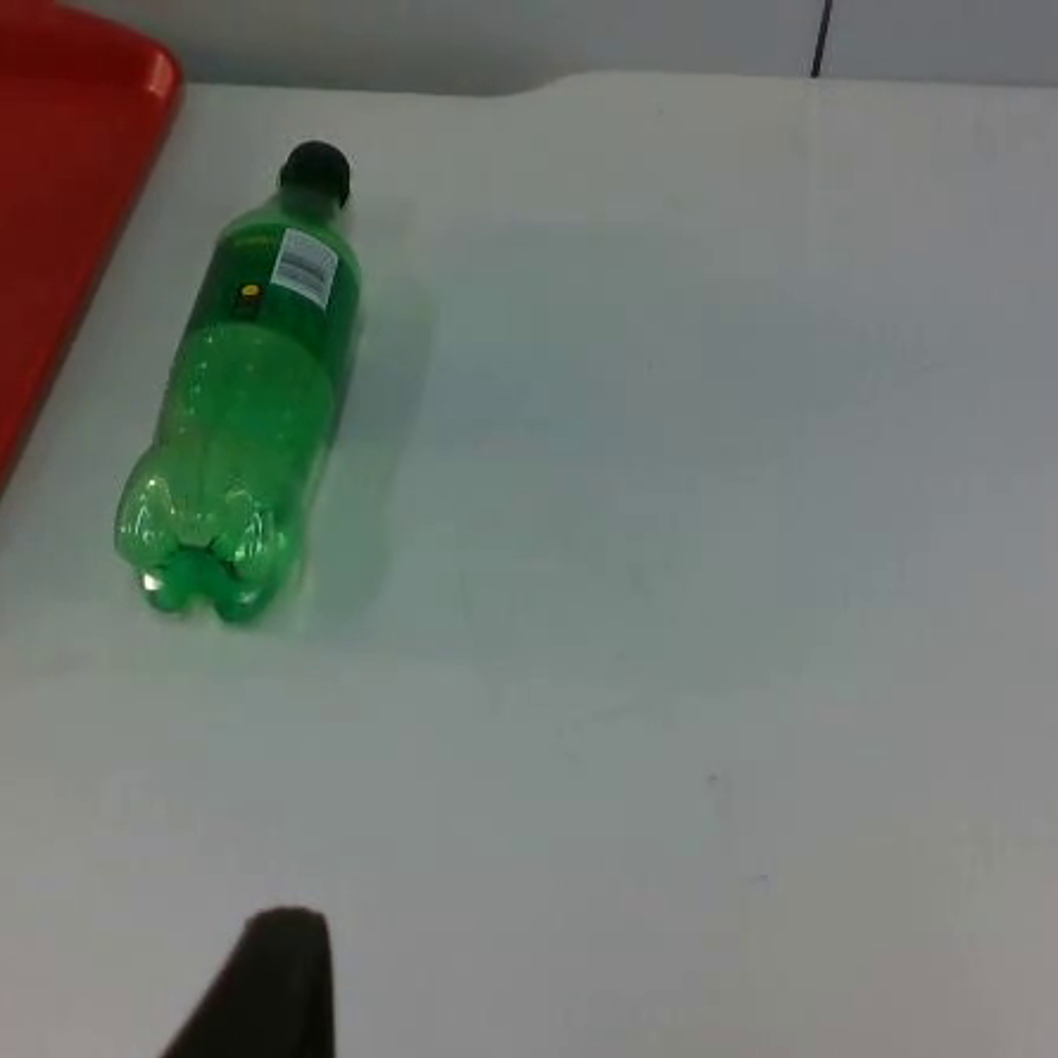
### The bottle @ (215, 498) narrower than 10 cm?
yep

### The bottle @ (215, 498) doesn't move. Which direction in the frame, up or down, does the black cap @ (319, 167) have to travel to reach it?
down

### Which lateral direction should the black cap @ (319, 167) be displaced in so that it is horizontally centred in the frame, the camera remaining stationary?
right

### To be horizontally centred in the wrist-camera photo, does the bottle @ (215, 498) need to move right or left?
right

